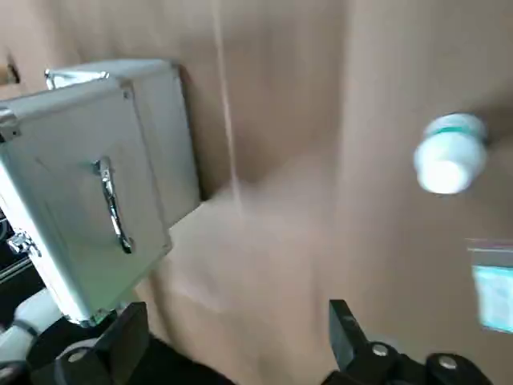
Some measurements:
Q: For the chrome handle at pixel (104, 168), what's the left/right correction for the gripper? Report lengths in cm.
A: 16.1 centimetres left
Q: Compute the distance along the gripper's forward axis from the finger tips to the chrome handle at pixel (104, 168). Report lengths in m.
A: 0.193 metres
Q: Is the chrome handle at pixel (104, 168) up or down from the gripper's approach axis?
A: up
